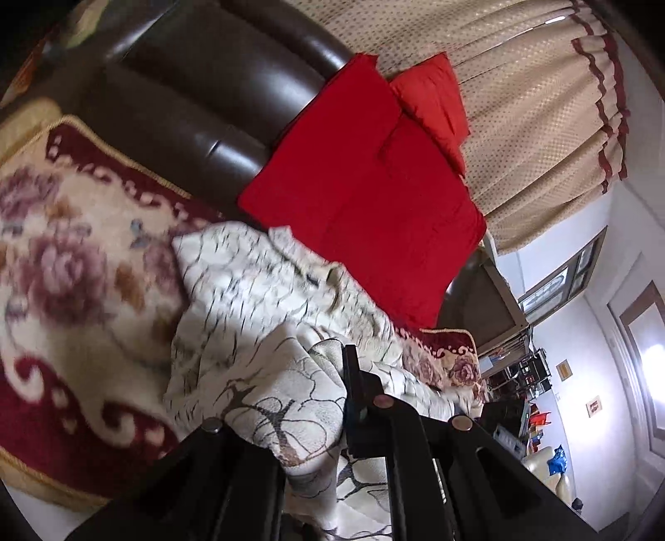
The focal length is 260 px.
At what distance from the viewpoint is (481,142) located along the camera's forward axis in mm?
854

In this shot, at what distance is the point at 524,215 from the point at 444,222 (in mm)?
860

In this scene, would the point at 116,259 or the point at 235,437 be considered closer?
the point at 235,437

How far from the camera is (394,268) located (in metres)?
0.715

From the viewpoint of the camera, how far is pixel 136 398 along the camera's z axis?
0.514 ft

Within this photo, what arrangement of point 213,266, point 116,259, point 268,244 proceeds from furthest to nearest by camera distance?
point 268,244 → point 213,266 → point 116,259

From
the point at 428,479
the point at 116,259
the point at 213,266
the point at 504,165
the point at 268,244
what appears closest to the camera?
the point at 428,479

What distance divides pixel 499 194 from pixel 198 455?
1377 mm

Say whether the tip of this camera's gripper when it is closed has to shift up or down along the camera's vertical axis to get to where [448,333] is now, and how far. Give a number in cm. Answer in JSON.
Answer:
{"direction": "down", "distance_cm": 14.5}

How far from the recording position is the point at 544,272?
1932mm

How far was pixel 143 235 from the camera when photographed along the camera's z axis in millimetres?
251

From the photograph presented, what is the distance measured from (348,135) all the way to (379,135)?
0.092m

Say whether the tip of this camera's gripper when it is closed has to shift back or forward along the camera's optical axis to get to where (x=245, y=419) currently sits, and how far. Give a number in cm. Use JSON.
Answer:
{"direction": "back", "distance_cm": 6.3}

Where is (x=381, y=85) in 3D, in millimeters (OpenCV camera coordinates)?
(121, -479, 465)

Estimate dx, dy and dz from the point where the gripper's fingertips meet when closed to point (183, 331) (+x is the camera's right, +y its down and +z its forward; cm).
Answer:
(-14.7, 1.0, 9.1)

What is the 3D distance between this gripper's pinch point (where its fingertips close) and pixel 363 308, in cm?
38.8

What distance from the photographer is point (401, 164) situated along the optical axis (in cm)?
58.6

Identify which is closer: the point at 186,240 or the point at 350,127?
the point at 186,240

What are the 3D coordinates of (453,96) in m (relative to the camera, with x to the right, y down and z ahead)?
(0.385, -0.599, 0.572)

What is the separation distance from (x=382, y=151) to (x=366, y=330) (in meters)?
0.423

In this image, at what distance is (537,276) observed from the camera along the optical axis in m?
1.938

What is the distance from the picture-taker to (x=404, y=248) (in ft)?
2.312

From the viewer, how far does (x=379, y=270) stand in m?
0.691

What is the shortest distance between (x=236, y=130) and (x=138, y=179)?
0.210 m

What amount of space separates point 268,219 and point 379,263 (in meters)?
0.323

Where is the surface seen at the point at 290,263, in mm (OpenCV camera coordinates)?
(-68, -39, 421)
